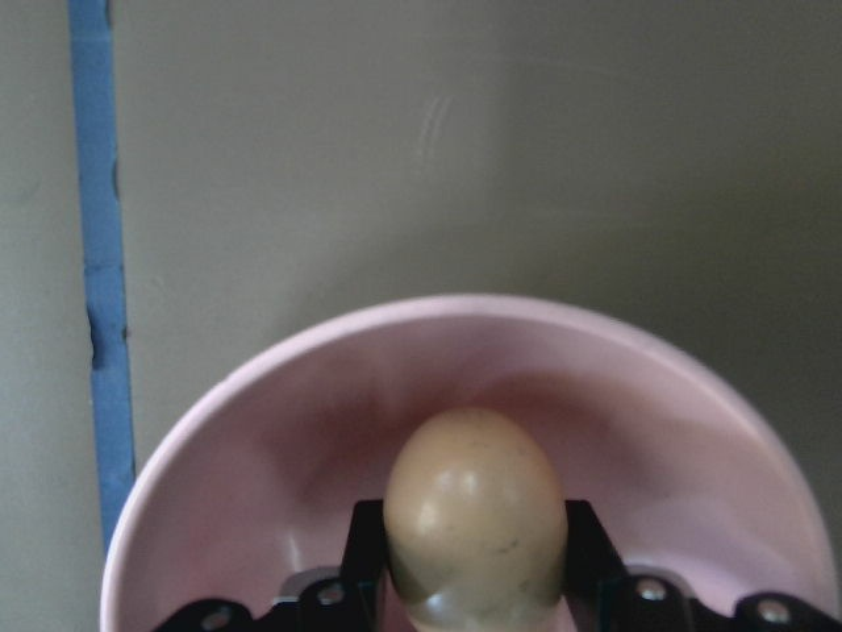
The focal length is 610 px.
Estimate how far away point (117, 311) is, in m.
0.15
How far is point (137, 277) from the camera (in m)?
0.15
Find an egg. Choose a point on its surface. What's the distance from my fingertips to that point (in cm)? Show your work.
Where the fingertips would meet: pixel (471, 536), depth ≈ 16.0 cm
Egg: pixel (475, 519), depth ≈ 11.4 cm
Ahead = object depth - fingertip depth = 11.4 - 16.0 = -4.6 cm
Right of the fingertips ≈ -0.3 cm
Down from the fingertips ≈ -2.0 cm
Total distance = sqrt(ahead^2 + right^2 + down^2) = sqrt((-4.6)^2 + (-0.3)^2 + (-2.0)^2) = 5.0 cm
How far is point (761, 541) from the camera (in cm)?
11.9
